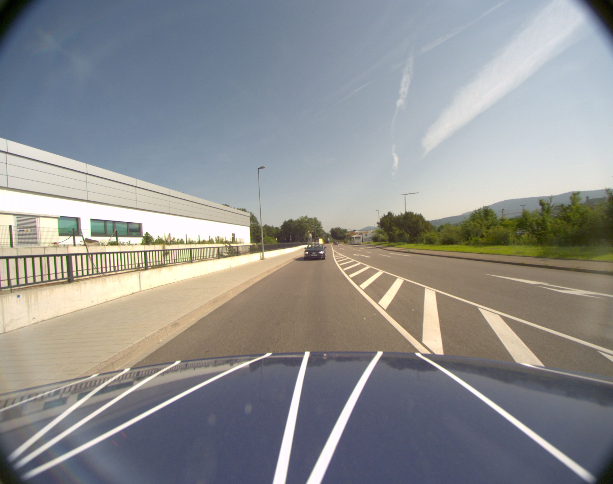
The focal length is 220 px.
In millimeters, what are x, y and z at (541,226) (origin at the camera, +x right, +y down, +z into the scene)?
(21703, -1664, 19978)

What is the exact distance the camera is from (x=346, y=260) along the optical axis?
17.8 metres

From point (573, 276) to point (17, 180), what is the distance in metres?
29.5

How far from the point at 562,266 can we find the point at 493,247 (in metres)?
11.1

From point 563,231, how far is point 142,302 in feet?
81.3

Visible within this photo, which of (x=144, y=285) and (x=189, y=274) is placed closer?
(x=144, y=285)

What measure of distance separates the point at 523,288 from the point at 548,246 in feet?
49.3

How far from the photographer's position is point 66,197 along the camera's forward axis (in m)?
16.0

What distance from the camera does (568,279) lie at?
25.1 feet

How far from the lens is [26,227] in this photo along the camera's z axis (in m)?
11.7

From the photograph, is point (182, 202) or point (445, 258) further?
point (182, 202)

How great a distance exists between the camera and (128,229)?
68.8ft

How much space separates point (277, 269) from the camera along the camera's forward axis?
512 inches

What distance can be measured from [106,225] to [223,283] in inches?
706

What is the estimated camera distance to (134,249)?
16.7 metres

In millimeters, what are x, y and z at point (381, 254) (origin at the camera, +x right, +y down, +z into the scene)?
(7786, 1121, 22812)

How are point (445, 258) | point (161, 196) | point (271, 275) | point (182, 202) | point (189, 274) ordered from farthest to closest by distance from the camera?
point (182, 202) > point (161, 196) > point (445, 258) > point (271, 275) > point (189, 274)

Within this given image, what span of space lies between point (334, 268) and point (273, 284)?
5.40 metres

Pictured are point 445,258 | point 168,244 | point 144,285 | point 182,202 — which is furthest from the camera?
point 182,202

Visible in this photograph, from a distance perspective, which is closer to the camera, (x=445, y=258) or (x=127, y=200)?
(x=445, y=258)

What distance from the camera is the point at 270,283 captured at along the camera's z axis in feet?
29.4

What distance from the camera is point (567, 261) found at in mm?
10457

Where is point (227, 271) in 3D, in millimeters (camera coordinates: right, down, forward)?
(-4722, 1595, 12727)
